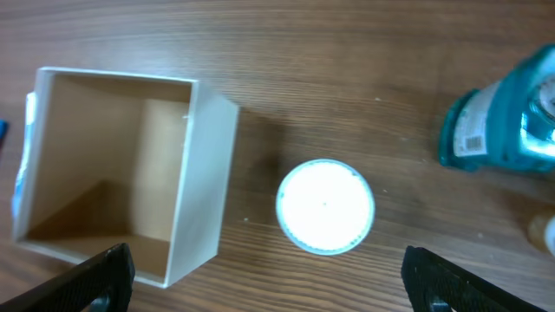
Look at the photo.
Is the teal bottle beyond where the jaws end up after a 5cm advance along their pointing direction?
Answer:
Yep.
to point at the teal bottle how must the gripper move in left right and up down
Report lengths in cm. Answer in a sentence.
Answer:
Depth aside, aligning with the teal bottle needs a move of 14.3cm right and 0.9cm up.
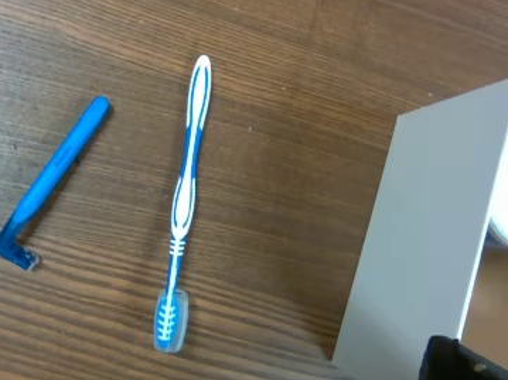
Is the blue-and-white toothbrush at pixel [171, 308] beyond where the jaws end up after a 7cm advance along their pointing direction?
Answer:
Yep.
